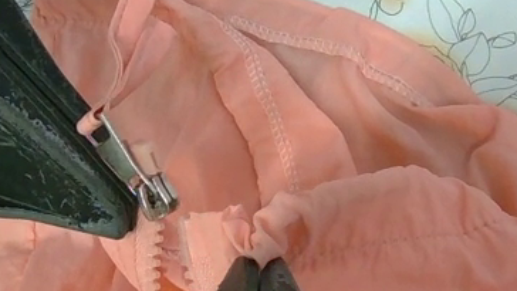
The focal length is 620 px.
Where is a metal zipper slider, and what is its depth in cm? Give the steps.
Pixel: (154, 192)
Edges: (97, 116), (168, 214)
Apparent size = √((168 − 97)² + (214 − 116)²) = 121 px
True size ≈ 3.1 cm
Distance = focal length × true size ÷ apparent size = 620 × 3.1 ÷ 121 = 15.9 cm
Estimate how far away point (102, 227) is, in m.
0.165
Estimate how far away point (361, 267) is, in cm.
16.7
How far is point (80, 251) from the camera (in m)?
0.223
